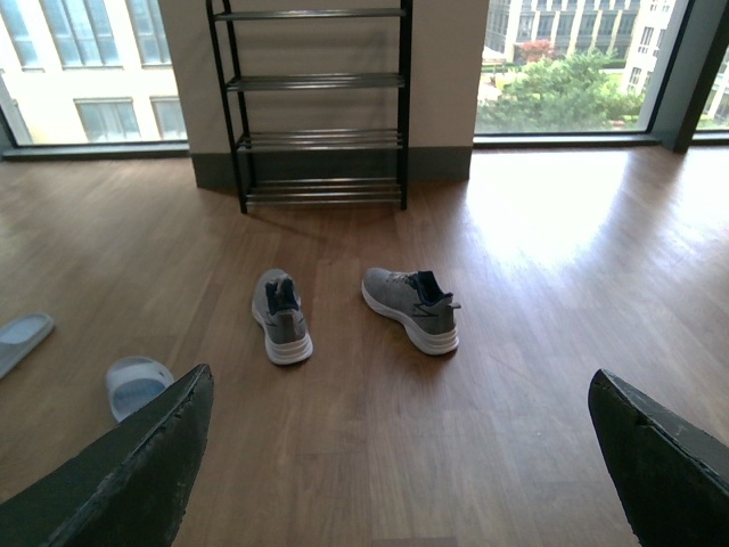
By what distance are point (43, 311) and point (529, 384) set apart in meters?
0.986

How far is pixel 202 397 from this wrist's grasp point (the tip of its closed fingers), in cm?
4.2

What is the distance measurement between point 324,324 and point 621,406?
84.3cm

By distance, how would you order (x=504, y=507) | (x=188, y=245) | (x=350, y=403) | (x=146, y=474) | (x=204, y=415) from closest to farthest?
(x=146, y=474) → (x=204, y=415) → (x=504, y=507) → (x=350, y=403) → (x=188, y=245)

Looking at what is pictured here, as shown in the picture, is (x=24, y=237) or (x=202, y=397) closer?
(x=202, y=397)

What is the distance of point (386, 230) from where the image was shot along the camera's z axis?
1.257 m

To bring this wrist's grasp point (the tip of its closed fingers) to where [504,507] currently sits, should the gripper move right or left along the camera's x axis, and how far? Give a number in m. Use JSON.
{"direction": "right", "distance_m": 0.175}

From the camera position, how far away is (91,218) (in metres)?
1.342

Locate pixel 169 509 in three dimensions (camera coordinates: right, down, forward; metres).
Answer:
(-0.035, 0.042, 0.081)

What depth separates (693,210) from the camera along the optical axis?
1357mm

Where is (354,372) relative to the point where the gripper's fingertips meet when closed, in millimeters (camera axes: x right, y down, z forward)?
(-26, 142, 705)

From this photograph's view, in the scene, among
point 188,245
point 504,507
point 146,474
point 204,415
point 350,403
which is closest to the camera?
point 146,474

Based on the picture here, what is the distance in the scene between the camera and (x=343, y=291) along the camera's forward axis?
1013 millimetres

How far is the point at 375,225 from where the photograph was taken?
128.5 cm

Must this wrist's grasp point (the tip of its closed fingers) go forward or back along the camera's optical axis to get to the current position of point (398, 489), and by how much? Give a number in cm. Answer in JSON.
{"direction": "forward", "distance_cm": 51.9}

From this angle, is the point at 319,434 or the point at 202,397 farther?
the point at 319,434

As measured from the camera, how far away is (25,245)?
3.945 ft

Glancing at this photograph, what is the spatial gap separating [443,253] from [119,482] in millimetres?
1117

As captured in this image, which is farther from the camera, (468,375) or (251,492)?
(468,375)

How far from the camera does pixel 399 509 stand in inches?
23.41

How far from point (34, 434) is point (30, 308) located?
38.0 centimetres

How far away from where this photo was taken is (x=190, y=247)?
118.6 centimetres

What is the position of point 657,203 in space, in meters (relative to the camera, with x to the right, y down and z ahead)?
(0.915, -0.236, 1.405)

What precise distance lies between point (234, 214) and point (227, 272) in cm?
32.7

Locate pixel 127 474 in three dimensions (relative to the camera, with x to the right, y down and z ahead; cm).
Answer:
(-3.6, 3.0, 6.8)

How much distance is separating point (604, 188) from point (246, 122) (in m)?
1.200

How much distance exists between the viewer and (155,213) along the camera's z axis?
1.362 metres
